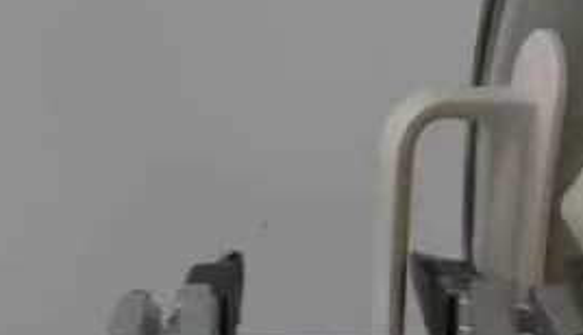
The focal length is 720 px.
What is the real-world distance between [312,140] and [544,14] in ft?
0.84

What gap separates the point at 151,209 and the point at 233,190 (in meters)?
0.06

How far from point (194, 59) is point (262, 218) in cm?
12.8

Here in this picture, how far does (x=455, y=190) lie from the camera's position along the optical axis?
1.754 ft

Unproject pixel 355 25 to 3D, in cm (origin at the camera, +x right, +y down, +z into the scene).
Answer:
(4.7, -10.6, 52.2)

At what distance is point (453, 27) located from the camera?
20.50 inches

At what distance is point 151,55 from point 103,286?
0.583 ft

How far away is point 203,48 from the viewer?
1.721ft

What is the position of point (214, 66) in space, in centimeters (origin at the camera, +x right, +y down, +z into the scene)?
(-5.7, -7.5, 52.6)

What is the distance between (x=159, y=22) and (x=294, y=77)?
0.11 metres

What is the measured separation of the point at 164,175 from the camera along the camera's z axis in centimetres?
53.8

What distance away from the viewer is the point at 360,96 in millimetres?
529

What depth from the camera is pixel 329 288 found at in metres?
0.55

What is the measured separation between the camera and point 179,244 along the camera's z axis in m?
0.54

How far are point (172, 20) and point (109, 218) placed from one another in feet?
0.51

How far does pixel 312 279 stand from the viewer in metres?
0.55

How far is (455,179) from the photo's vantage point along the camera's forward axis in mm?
534

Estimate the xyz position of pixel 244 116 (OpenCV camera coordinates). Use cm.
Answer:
(-3.5, -3.9, 53.1)
